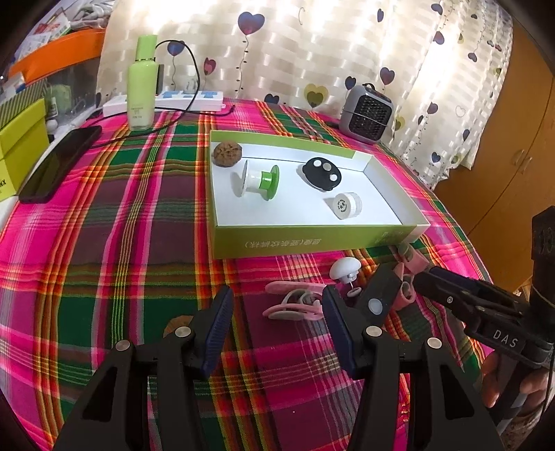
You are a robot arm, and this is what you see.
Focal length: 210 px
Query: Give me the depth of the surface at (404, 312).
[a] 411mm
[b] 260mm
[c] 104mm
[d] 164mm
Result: [d] 164mm
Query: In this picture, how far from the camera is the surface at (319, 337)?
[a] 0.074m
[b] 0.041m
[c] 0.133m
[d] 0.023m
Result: [c] 0.133m
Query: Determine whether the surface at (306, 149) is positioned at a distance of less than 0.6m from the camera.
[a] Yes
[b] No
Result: [a] Yes
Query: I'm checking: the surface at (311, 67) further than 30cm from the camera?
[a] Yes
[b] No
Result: [a] Yes
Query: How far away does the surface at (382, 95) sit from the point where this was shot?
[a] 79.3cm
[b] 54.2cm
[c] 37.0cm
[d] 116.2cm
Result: [c] 37.0cm
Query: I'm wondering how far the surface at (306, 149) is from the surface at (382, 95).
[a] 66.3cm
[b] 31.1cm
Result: [b] 31.1cm
